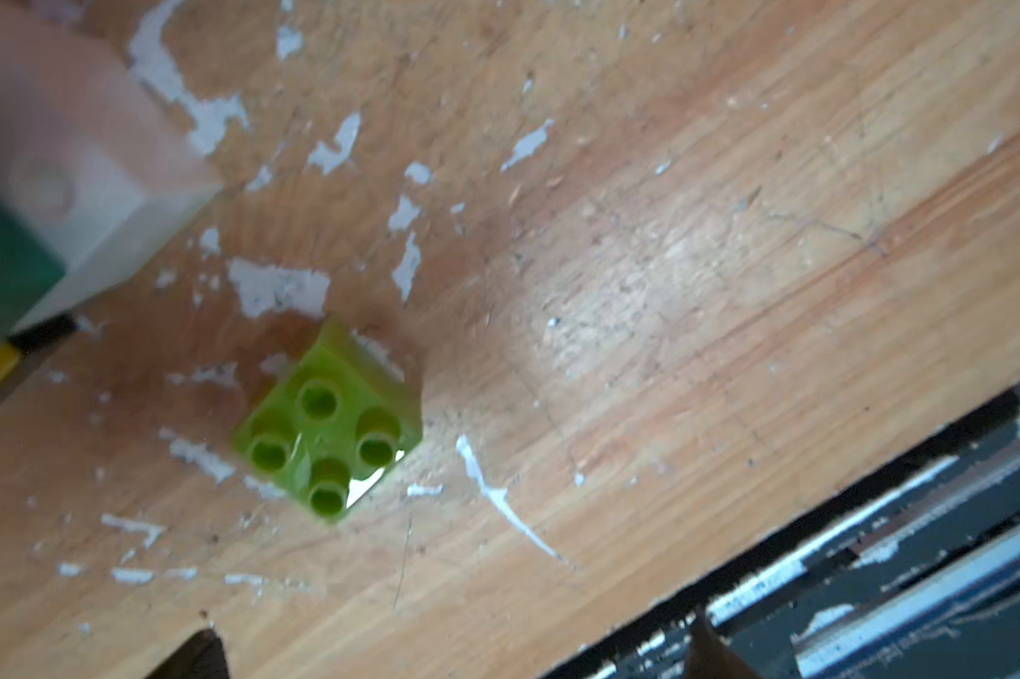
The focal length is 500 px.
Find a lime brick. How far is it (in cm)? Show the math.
Pixel: (329, 423)
Edges: (281, 379), (392, 468)
Span in pixels = √((392 - 281)² + (468 - 379)²) = 142 px
Real span ≈ 3.0 cm
Distance from the camera = focal length × real span / span in pixels = 500 × 3.0 / 142 = 10.6 cm
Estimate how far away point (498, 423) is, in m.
0.135
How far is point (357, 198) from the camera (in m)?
0.112
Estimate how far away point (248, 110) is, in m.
0.104
